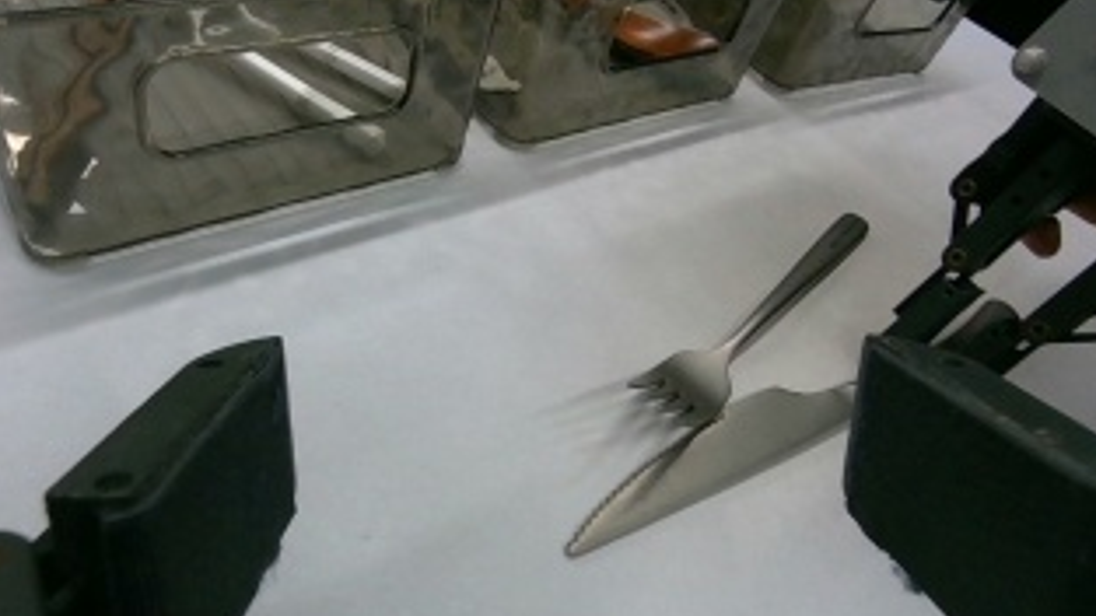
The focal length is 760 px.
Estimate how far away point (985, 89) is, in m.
0.479
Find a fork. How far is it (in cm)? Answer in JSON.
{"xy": [751, 323], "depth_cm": 27.3}
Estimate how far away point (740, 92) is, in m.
0.391
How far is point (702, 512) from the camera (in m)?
0.214
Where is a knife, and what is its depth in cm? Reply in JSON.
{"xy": [705, 463], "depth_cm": 22.7}
